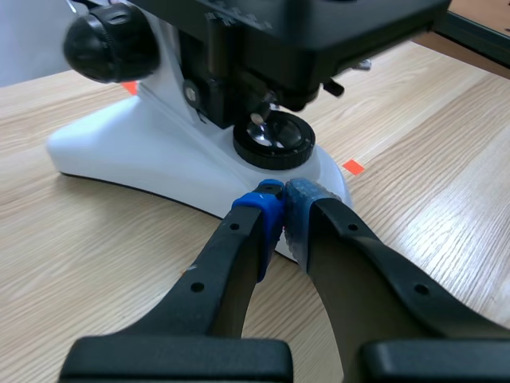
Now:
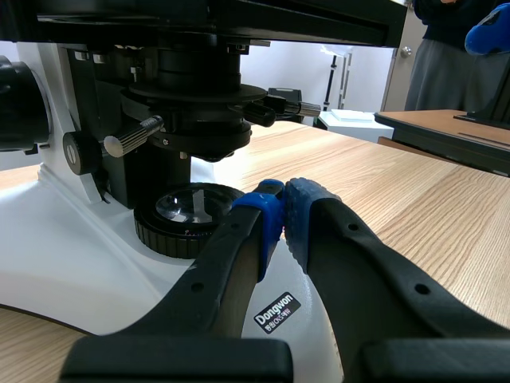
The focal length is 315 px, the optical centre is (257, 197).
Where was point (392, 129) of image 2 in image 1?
hidden
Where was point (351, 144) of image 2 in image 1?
hidden
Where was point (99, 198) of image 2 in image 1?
[198, 119]
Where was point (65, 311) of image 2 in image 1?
[184, 195]
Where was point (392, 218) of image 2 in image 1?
[411, 129]
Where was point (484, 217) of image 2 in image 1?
[493, 131]
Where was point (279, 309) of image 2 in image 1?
hidden
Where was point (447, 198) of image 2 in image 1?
[466, 111]
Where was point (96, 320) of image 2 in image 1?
[207, 202]
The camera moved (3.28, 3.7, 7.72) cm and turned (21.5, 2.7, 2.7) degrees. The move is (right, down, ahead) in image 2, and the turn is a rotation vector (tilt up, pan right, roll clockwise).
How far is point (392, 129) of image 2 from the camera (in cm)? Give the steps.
In image 1: hidden, so can't triangulate
Depth by eye ~ 96.8 cm
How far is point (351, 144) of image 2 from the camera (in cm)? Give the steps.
In image 1: hidden, so can't triangulate
Depth by eye ~ 62.7 cm
